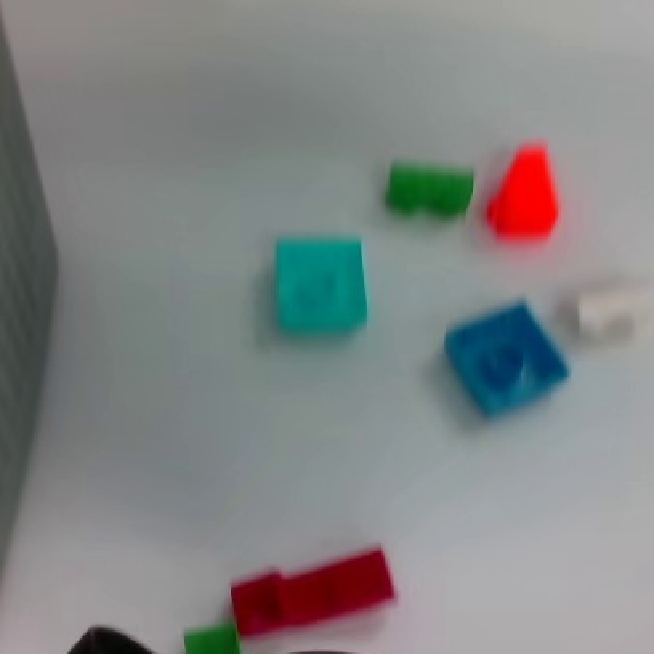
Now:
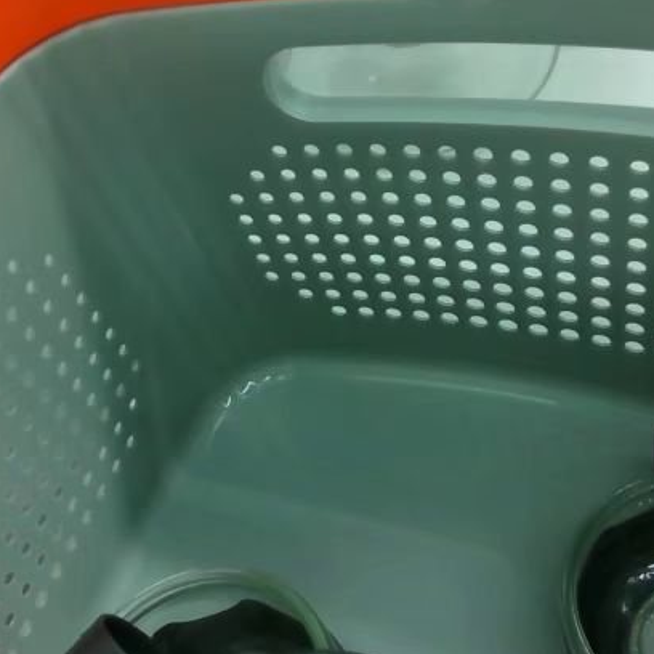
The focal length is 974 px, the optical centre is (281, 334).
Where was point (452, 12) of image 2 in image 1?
out of view
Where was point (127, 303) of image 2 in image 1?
out of view
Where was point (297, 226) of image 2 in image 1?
out of view
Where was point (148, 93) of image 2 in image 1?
out of view
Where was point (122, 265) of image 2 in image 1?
out of view
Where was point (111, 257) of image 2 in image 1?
out of view
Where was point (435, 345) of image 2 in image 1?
out of view
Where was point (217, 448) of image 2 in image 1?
out of view
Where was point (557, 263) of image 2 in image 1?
out of view
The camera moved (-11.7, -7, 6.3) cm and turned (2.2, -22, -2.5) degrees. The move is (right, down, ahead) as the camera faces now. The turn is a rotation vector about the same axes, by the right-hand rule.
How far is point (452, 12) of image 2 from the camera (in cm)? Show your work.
In image 1: out of view, so can't triangulate
Estimated depth ~ 23.1 cm
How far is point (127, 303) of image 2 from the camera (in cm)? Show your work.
In image 1: out of view, so can't triangulate
Estimated depth ~ 32.6 cm
